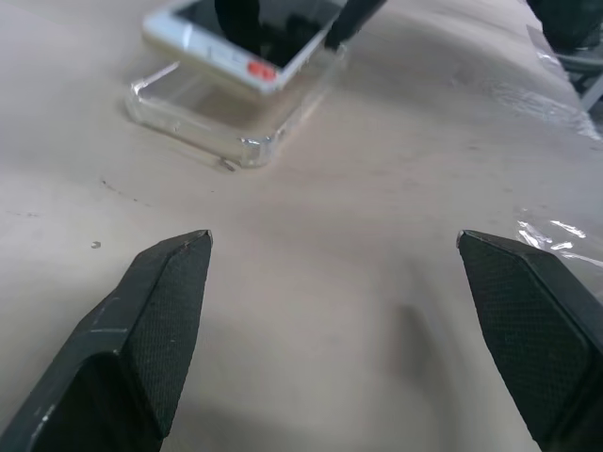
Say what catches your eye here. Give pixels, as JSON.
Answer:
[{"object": "clear plastic phone case", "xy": [203, 113]}]

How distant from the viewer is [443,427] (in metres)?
0.089

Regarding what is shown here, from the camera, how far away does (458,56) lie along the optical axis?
0.829ft

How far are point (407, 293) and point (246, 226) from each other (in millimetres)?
53

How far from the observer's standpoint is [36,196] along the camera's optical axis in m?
0.108

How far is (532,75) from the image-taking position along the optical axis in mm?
264

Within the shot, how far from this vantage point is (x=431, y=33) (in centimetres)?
27.0

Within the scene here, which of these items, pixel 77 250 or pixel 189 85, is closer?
pixel 77 250

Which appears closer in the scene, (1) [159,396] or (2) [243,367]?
(1) [159,396]

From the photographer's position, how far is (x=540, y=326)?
0.066 metres

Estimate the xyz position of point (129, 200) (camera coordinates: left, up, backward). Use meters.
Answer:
(0.053, 0.008, -0.114)

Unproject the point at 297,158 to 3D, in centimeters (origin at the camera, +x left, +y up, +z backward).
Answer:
(0.2, 2.6, -14.3)

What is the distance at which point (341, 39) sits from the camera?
16.9cm

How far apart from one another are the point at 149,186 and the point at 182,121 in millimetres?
33

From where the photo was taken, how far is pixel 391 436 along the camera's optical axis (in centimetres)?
8.6

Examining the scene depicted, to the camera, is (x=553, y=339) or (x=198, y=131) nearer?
(x=553, y=339)

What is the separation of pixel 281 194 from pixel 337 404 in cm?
6.9

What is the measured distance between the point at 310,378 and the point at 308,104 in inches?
4.77
